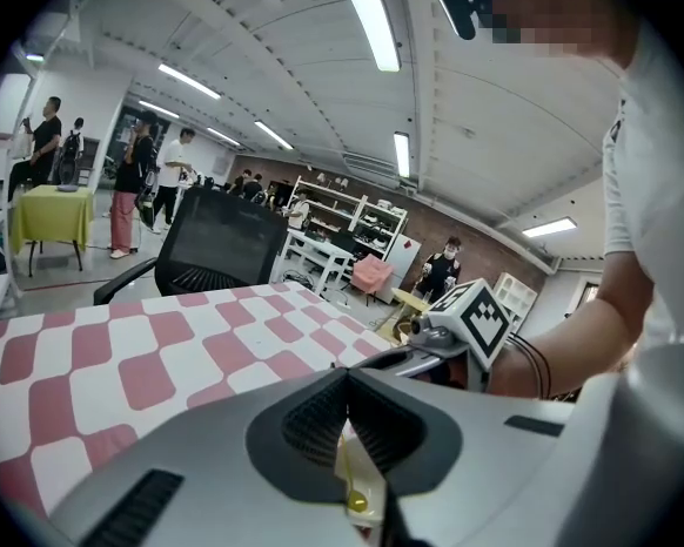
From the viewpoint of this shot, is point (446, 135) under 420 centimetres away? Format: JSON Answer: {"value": true}
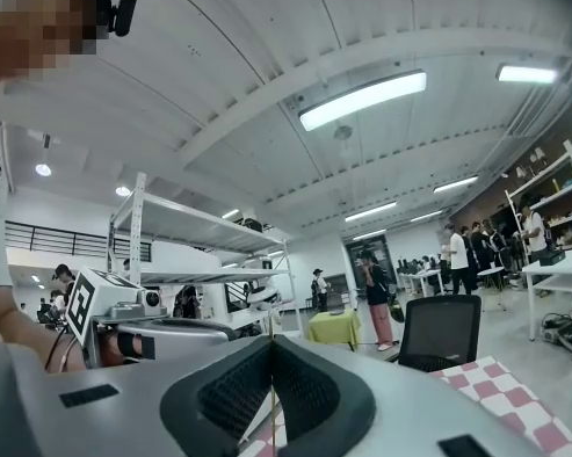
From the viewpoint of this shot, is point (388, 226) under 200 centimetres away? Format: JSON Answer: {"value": false}
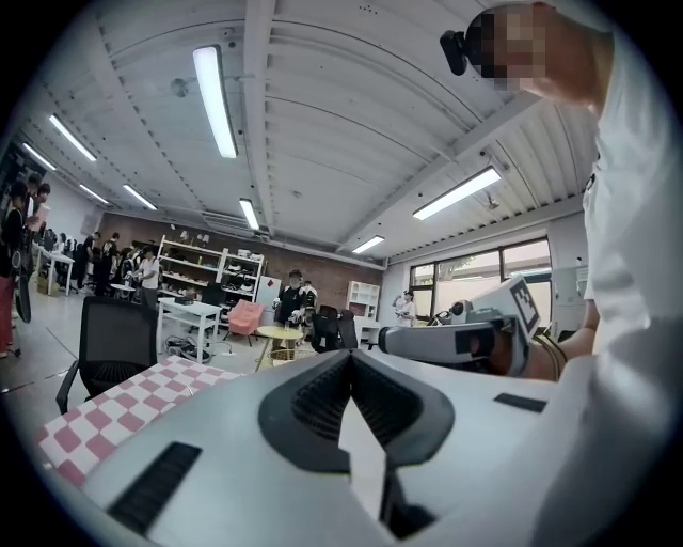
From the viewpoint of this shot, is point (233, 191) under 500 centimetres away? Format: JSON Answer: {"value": true}
